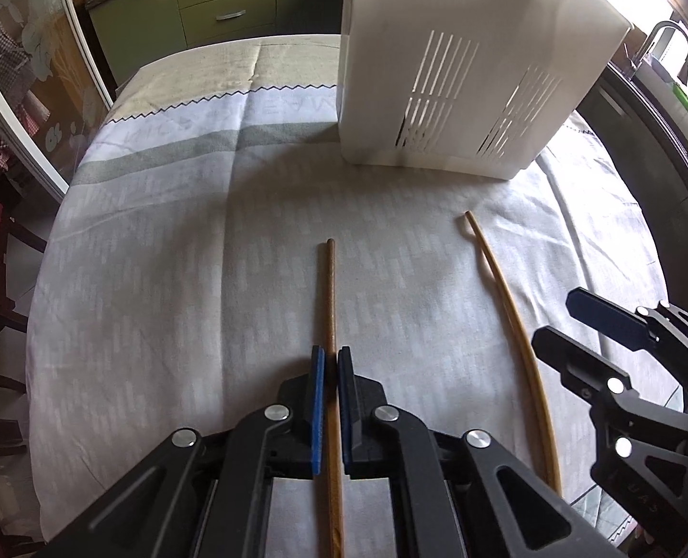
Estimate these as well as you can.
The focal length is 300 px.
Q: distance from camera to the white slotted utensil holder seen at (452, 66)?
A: About 10.3cm.
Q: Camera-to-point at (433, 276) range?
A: About 15.1cm.
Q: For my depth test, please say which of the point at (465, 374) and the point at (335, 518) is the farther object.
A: The point at (465, 374).
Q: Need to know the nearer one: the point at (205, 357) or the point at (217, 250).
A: The point at (205, 357).
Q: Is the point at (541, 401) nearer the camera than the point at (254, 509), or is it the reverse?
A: The point at (254, 509).
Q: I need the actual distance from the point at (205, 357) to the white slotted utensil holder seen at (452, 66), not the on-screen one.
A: About 17.8cm.
